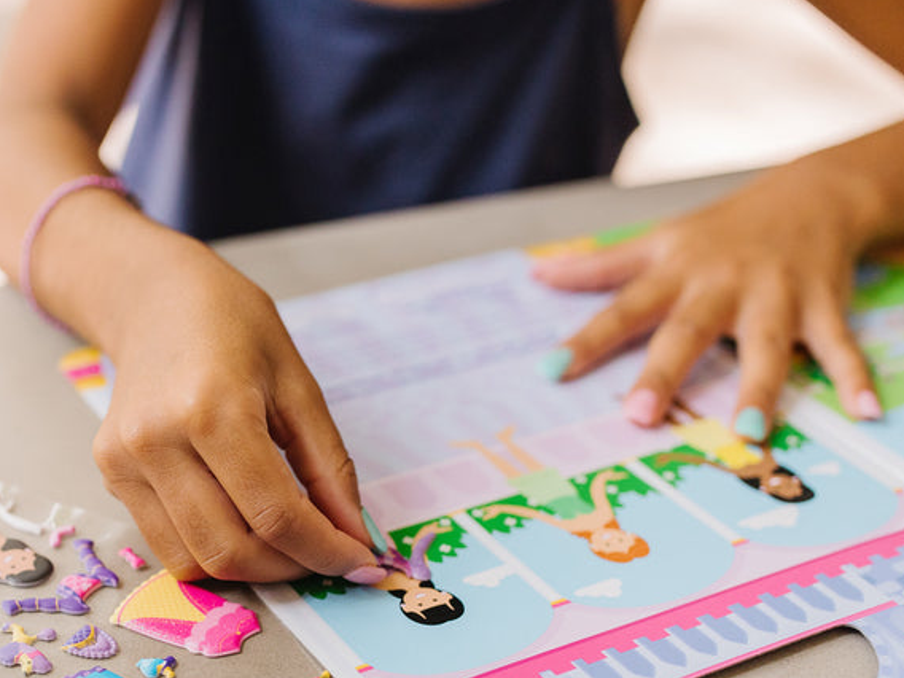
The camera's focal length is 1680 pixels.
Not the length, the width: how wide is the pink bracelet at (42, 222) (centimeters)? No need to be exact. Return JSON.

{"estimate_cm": 4}

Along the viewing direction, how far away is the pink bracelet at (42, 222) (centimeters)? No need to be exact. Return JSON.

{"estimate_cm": 53}

